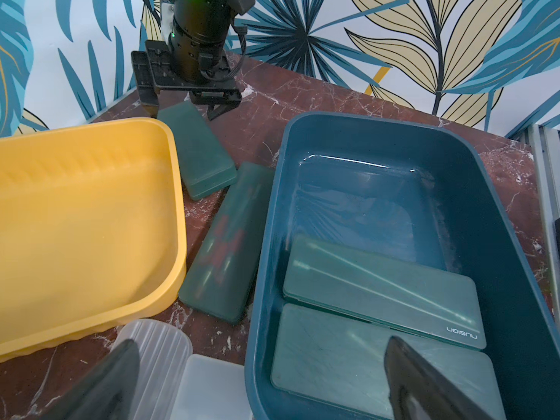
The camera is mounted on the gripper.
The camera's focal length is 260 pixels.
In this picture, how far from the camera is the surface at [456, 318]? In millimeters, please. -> I'd say 271 mm.
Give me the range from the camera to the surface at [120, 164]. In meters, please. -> Around 0.360 m.
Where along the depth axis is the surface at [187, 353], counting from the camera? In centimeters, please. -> The camera is 24.3 cm from the surface at [187, 353].
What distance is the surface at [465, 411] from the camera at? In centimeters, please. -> About 6.7 cm from the camera.
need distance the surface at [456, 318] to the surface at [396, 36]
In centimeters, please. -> Just about 47.4 cm.
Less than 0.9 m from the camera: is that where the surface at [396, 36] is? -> Yes
